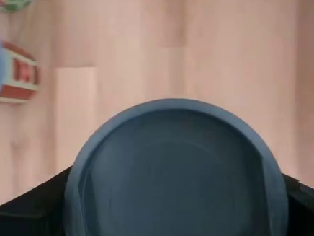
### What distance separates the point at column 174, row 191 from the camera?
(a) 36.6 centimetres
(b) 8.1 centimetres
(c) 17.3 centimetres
b

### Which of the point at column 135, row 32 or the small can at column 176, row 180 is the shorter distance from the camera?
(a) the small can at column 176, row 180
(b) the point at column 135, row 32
a

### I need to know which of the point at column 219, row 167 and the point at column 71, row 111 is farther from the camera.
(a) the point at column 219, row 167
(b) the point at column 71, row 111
b

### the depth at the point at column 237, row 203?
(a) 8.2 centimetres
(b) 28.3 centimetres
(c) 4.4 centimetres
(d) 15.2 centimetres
a

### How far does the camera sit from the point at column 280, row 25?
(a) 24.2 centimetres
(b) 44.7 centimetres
a

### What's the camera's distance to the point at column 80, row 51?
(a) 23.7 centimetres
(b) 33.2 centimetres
a

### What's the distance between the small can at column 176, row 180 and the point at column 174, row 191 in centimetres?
0.4 centimetres.

